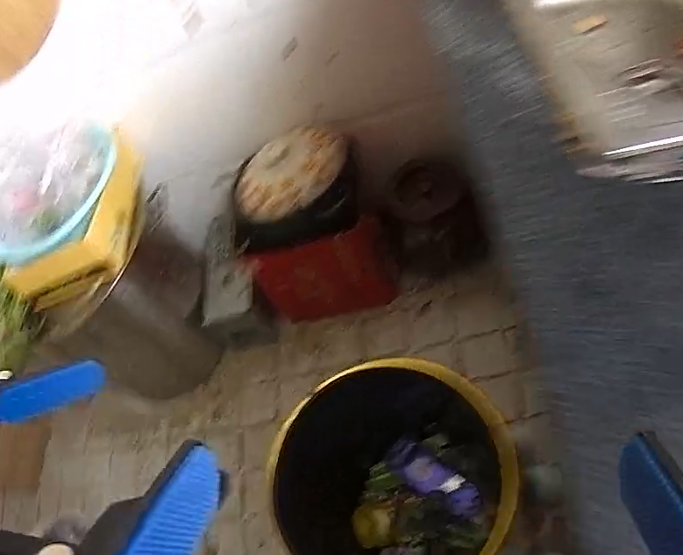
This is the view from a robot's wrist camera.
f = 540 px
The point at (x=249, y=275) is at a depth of 116 centimeters.
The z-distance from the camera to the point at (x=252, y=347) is 125 centimeters.
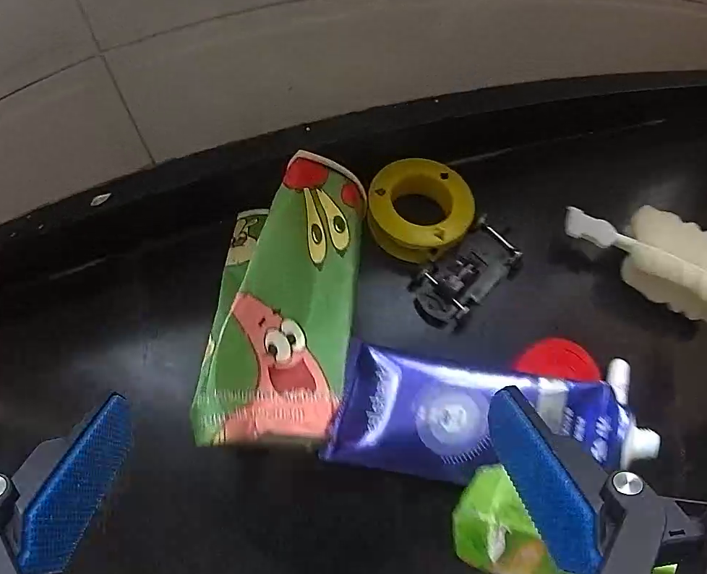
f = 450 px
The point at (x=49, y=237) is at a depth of 20 centimeters.
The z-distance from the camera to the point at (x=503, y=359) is 21 centimeters.
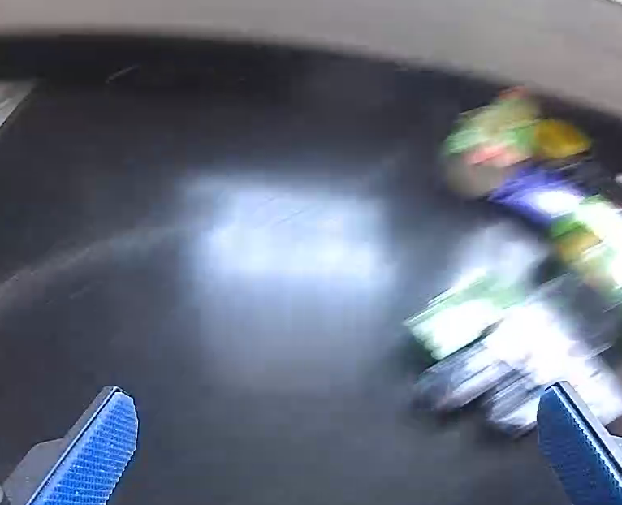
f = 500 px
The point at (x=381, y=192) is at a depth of 41 centimeters.
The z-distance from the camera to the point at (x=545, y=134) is 47 centimeters.
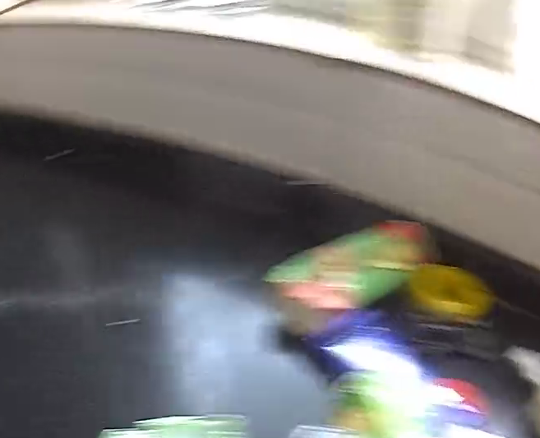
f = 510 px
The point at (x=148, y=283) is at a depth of 43 centimeters.
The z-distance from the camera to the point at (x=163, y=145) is 53 centimeters.
